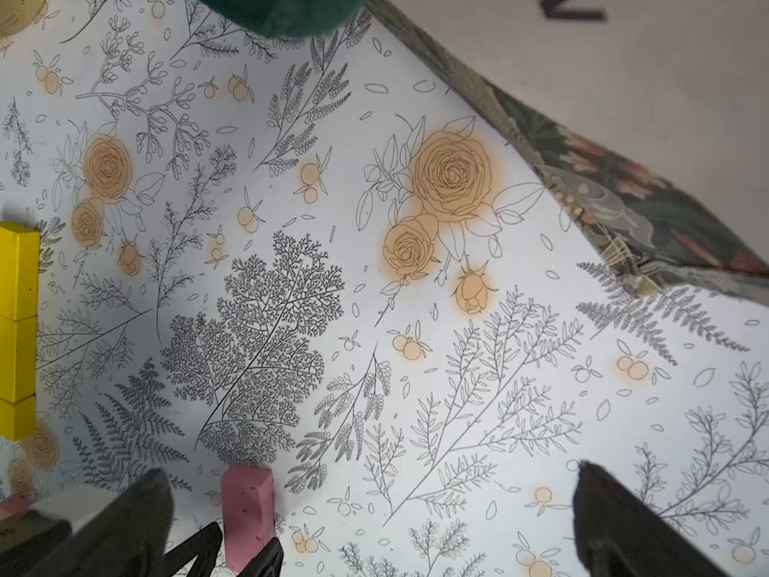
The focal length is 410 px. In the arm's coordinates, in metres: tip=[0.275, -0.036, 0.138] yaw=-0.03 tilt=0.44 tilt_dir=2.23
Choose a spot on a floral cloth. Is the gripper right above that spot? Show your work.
Floral cloth: at (333, 301)
Spot straight below the gripper: (442, 327)
Error right in the picture ≈ -0.063 m
Error up in the picture ≈ 0.008 m
Picture right, in the arm's axes = (cos(yaw), sin(yaw)) = (cos(-0.03), sin(-0.03)) = (1.000, -0.030)
Picture up, in the arm's axes = (-sin(yaw), cos(yaw)) = (0.030, 1.000)
Move = error right × picture right + error up × picture up = -0.063 × (1.000, -0.030) + 0.008 × (0.030, 1.000) = (-0.063, 0.010) m
New position = tip + move = (0.275, -0.036) + (-0.063, 0.010) = (0.212, -0.026) m
Length of the move = √((-0.063)² + 0.010²) = 0.064 m
Lined up (within 0.02 m)? 0.064 ≥ 0.02, so no
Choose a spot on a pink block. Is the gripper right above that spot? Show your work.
Pink block: at (248, 483)
Spot straight below the gripper: (442, 327)
Error right in the picture ≈ -0.116 m
Error up in the picture ≈ -0.102 m
Picture right, in the arm's axes = (cos(yaw), sin(yaw)) = (cos(-0.03), sin(-0.03)) = (1.000, -0.030)
Picture up, in the arm's axes = (-sin(yaw), cos(yaw)) = (0.030, 1.000)
Move = error right × picture right + error up × picture up = -0.116 × (1.000, -0.030) + (-0.102) × (0.030, 1.000) = (-0.119, -0.099) m
New position = tip + move = (0.275, -0.036) + (-0.119, -0.099) = (0.156, -0.135) m
Length of the move = √((-0.119)² + (-0.099)²) = 0.155 m
Lined up (within 0.02 m)? 0.155 ≥ 0.02, so no
